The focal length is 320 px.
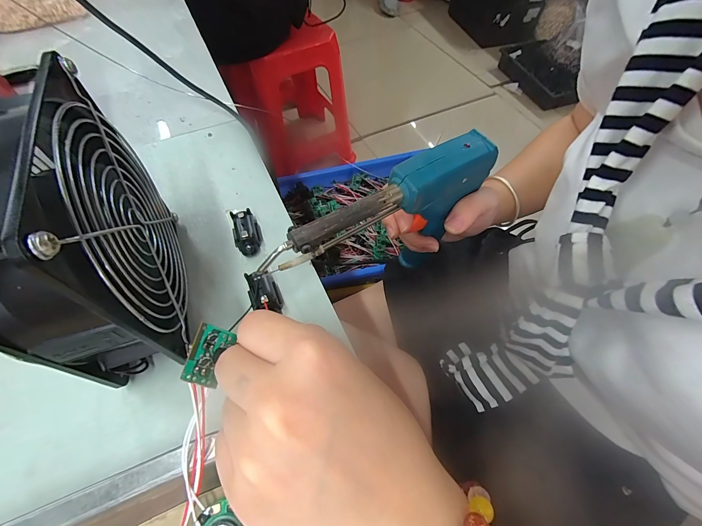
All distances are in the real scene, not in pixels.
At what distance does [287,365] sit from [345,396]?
2.3 cm

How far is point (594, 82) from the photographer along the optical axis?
0.776ft

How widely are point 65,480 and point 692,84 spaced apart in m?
0.373

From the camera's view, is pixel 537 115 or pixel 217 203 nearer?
pixel 217 203

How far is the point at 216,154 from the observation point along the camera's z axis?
281mm

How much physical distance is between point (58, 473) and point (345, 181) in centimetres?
57.5

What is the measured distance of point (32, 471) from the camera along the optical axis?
16.0 cm

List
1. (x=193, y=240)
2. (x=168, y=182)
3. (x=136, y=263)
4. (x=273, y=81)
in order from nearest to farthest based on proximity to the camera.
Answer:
(x=136, y=263) → (x=193, y=240) → (x=168, y=182) → (x=273, y=81)

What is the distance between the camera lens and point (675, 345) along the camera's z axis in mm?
158

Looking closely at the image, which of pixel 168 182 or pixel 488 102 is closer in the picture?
pixel 168 182

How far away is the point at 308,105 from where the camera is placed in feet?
4.937

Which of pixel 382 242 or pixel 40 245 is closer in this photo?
pixel 40 245

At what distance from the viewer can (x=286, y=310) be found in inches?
8.08

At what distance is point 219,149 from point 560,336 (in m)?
0.311

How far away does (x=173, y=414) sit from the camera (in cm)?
17.4

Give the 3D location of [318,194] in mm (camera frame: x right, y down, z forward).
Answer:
(-64, -136, 626)

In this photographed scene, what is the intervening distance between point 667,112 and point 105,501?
33.5 cm

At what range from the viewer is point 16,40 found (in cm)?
38.8

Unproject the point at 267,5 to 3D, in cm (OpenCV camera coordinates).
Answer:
(-22.5, -69.2, 84.8)

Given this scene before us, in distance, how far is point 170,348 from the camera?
0.540 ft

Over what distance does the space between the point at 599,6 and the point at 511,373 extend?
0.282 m

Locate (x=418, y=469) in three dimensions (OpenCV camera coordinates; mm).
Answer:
(25, 76, 116)

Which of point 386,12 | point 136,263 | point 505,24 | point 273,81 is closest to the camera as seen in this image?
point 136,263
